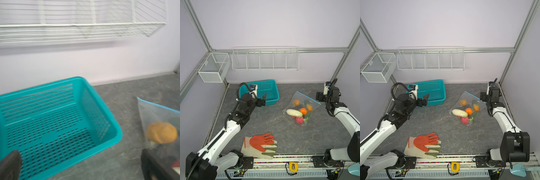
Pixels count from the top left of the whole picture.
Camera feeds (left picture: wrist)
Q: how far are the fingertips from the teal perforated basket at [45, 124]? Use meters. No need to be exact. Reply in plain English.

Distance is 0.36 m.

